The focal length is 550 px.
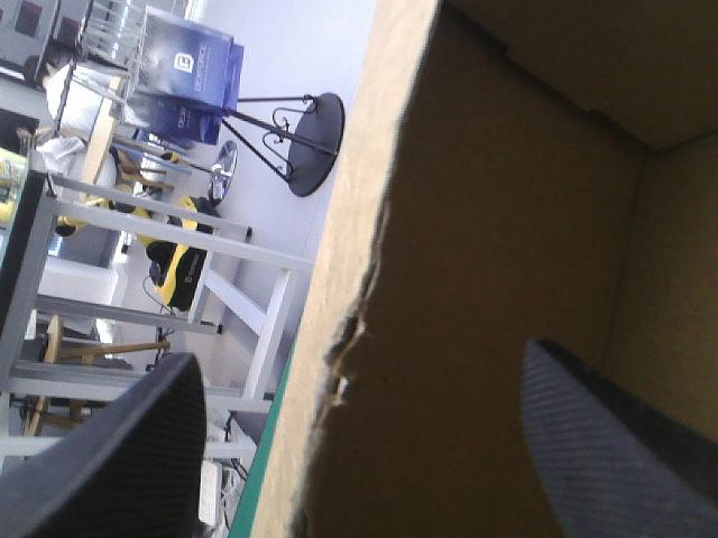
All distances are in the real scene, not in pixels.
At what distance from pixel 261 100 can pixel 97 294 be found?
3.176 metres

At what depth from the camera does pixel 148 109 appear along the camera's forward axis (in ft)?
6.882

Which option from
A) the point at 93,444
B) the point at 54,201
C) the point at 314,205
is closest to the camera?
the point at 93,444

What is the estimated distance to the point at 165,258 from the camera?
11.589 feet

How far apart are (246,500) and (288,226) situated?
6.711ft

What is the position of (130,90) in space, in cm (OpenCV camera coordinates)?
(-81.3, -55.1, 203.1)

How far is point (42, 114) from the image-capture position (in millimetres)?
4481

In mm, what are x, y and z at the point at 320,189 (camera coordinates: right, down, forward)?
(-154, -232, 2474)

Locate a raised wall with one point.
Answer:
(505, 224)

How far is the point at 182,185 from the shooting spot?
421.9 cm

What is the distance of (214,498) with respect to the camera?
2240 mm

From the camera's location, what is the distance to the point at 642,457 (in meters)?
0.074

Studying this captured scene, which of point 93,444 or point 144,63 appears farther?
point 144,63

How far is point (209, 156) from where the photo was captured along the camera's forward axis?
12.440ft

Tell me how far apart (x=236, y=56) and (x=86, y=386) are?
1320 millimetres

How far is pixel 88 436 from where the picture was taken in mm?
84

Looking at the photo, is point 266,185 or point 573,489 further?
point 266,185

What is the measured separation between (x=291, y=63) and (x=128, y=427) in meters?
3.103
